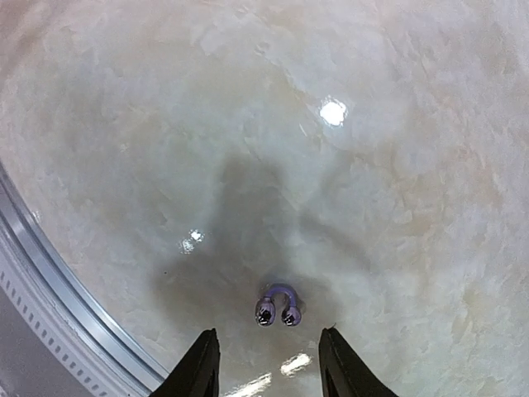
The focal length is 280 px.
the purple hooked earbud distance along gripper axis = 0.055 m
